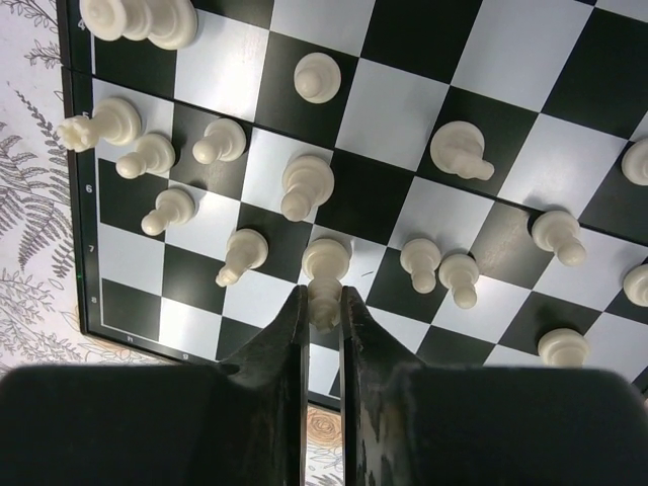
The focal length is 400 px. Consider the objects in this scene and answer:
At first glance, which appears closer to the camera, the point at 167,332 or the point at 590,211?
the point at 590,211

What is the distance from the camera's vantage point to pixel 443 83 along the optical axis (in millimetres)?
131

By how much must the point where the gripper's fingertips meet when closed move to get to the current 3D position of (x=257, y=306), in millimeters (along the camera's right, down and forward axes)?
(-32, 9, 39)

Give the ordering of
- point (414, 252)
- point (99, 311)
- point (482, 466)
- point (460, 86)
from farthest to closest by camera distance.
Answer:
point (99, 311), point (414, 252), point (460, 86), point (482, 466)

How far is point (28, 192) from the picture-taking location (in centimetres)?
19.7

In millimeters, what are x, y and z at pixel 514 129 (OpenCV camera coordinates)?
(64, -41, 135)

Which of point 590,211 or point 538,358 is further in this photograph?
point 538,358

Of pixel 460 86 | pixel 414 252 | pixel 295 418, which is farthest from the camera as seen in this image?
pixel 414 252

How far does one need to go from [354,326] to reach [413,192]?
0.224 feet

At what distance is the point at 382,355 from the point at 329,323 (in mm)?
60

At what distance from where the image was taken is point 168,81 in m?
0.144

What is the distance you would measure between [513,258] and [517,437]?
0.141 meters

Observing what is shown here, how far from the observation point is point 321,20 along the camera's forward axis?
0.128 meters

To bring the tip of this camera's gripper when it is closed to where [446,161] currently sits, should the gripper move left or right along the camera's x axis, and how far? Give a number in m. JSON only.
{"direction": "right", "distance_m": 0.039}

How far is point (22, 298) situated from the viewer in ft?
0.766

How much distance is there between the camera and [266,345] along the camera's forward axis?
0.090 m

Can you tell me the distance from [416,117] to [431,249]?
50mm

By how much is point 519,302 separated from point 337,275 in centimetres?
7.9

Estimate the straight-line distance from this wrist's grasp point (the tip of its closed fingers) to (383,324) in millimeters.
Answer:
46

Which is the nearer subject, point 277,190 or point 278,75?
point 278,75

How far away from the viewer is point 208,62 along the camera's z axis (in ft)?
0.457

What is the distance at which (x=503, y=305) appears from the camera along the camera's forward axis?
169 millimetres

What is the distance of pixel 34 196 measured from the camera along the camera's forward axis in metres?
0.198

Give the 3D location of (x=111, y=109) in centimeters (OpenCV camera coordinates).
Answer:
(-8.1, -5.1, 14.6)

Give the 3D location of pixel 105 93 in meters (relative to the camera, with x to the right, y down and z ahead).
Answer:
(-0.085, -0.059, 0.150)

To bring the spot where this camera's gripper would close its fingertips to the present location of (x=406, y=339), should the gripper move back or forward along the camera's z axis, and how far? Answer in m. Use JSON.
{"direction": "forward", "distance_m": 0.036}

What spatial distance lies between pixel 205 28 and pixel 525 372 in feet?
0.474
